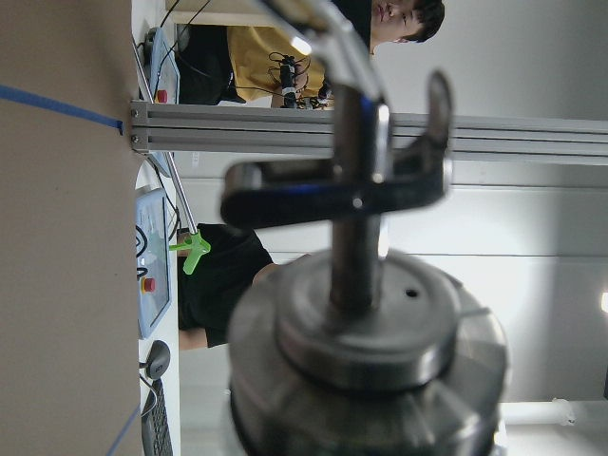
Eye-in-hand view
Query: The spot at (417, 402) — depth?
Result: I'd say 12.6 centimeters.
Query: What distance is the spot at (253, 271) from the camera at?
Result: It's roughly 169.1 centimeters from the lens.
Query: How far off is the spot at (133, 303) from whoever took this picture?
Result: 61.7 centimeters, roughly.
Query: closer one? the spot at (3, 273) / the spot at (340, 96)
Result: The spot at (340, 96).
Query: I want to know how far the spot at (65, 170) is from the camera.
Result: It's about 41.3 centimeters away.
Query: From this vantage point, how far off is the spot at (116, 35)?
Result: It's about 53.3 centimeters away.
